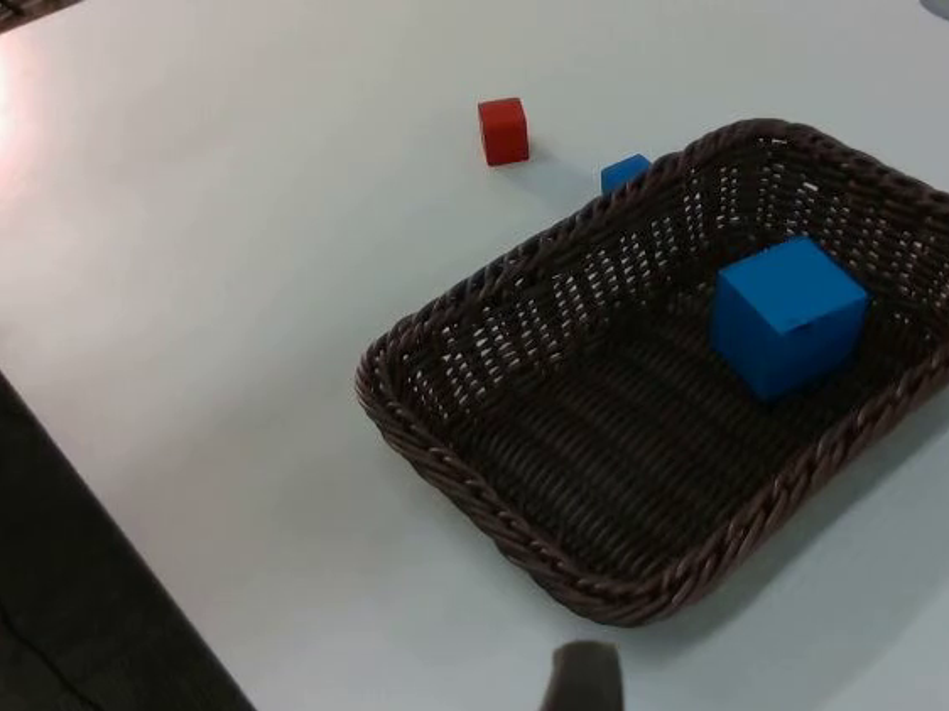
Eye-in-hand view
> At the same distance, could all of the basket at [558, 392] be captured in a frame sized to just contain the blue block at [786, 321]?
no
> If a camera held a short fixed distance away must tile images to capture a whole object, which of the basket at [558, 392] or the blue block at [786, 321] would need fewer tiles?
the blue block
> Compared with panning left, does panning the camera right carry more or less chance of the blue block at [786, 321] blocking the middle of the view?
more
